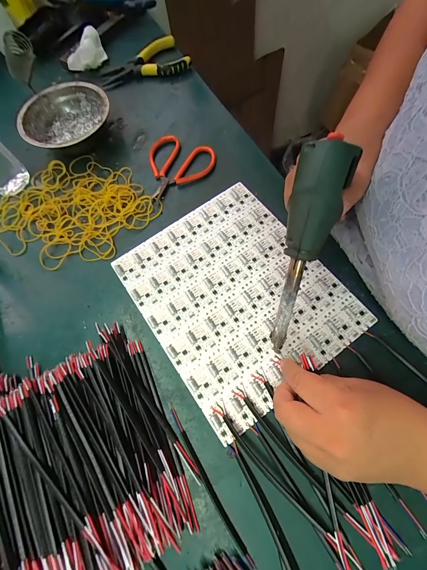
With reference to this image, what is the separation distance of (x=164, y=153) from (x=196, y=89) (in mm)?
124

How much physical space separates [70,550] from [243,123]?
1019 millimetres

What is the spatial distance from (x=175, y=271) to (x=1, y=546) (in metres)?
0.272

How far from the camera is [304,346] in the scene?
25.7 cm

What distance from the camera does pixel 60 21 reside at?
0.433 m

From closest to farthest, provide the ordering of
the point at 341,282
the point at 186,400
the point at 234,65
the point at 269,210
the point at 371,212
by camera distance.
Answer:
the point at 371,212, the point at 186,400, the point at 341,282, the point at 269,210, the point at 234,65

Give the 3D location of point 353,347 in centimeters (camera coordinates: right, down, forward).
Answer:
(14.5, 6.5, 25.3)

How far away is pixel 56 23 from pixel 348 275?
63.7 cm

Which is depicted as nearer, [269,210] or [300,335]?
[300,335]

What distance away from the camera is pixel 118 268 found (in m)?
0.297

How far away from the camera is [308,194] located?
0.186 metres

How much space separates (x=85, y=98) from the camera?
362mm

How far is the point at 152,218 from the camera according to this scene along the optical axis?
325mm

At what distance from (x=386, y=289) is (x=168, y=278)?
0.719ft

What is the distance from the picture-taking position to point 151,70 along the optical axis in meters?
0.382

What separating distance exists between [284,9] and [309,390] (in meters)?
0.866

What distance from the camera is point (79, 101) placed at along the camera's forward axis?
1.200ft

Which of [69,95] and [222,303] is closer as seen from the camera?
[222,303]

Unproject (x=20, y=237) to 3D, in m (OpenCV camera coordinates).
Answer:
(-0.254, -0.062, 0.322)

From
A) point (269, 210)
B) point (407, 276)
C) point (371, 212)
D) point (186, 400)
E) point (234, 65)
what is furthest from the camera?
point (234, 65)

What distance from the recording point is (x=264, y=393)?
24.3 cm

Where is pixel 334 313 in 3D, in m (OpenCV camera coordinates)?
(0.131, 0.031, 0.267)

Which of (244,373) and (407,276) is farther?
(244,373)
